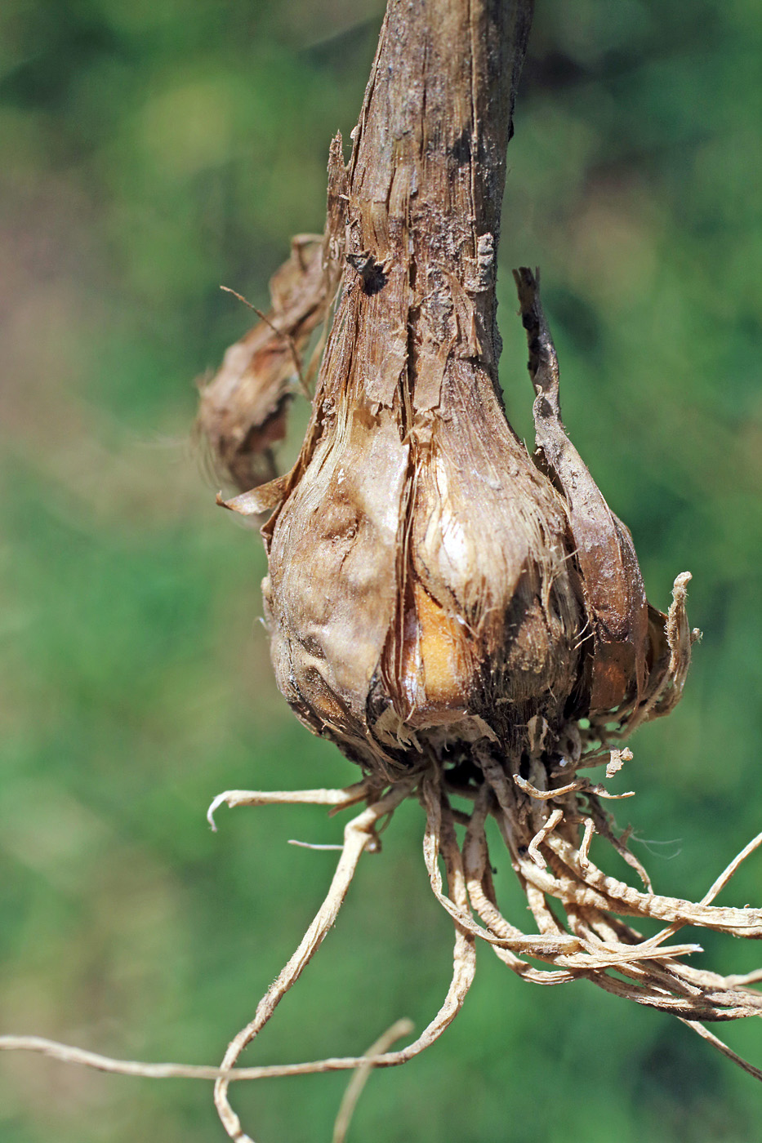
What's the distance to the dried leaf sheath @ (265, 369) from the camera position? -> Approximately 4.9 inches
